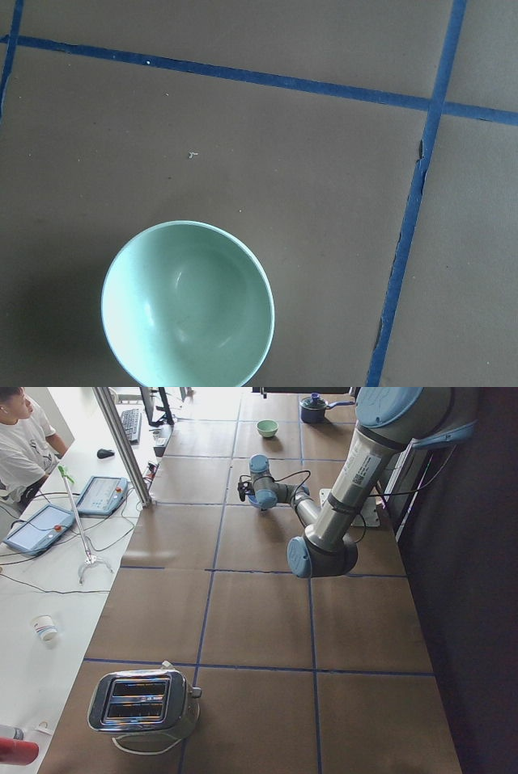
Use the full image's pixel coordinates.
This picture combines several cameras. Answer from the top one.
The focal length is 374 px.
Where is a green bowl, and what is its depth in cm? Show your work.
Location: (188, 305)
Edges: (101, 304), (272, 304)
Size in the image = 272 − 101 = 171 px
Physical size ≈ 13.3 cm
Depth = focal length × physical size / size in the image = 374 × 13.3 / 171 = 29.1 cm
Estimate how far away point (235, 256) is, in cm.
29.7
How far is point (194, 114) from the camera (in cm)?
33.0
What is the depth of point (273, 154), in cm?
31.8
